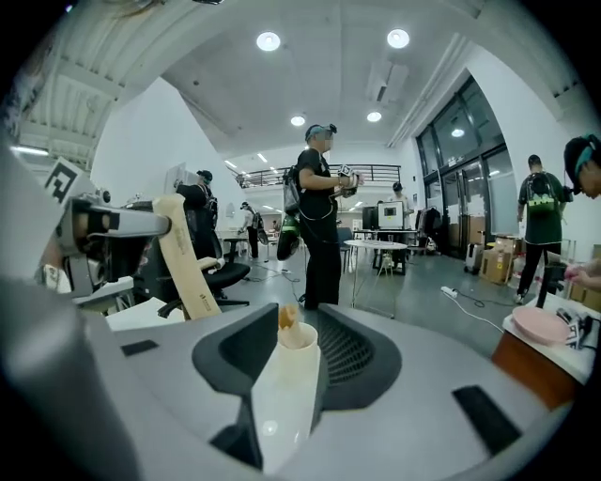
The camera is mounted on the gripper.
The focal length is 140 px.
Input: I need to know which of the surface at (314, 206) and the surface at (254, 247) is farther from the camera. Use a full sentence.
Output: Of the surface at (314, 206) and the surface at (254, 247), the one farther from the camera is the surface at (254, 247).
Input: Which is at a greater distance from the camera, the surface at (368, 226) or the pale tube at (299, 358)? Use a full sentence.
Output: Of the surface at (368, 226) and the pale tube at (299, 358), the one sitting further away is the surface at (368, 226).
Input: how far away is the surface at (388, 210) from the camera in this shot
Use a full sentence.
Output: The camera sees the surface at (388, 210) at a depth of 2.08 meters.
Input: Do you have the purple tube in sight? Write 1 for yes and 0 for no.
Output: 0
